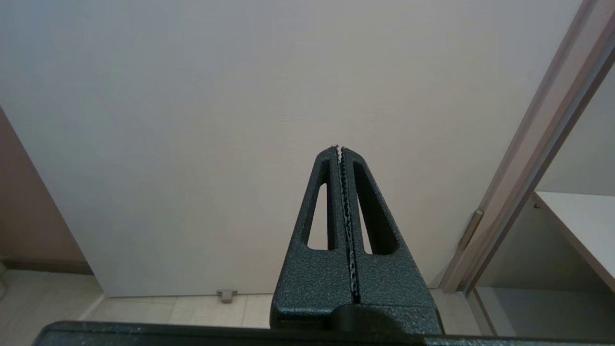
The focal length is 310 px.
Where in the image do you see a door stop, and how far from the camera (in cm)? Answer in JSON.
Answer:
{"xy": [225, 294], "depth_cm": 81.6}

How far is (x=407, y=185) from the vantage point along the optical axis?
2.154ft

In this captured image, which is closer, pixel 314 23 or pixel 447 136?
pixel 314 23

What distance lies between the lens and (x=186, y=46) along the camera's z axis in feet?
1.562

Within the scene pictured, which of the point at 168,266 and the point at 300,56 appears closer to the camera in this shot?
the point at 300,56

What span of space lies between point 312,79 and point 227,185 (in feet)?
0.909

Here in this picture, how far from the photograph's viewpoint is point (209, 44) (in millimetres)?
476

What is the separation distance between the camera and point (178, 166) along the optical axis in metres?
0.603

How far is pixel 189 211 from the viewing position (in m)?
0.671

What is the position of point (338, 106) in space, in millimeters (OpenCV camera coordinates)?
(53, -116, 541)

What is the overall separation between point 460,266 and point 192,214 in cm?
71.2

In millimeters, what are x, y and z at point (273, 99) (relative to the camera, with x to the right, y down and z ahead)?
(-58, -127, 529)

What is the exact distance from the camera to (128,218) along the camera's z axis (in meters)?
0.680

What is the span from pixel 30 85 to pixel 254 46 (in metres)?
0.376

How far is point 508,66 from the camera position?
50.6cm

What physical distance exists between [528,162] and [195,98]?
0.649 m

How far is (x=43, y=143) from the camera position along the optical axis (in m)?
0.569
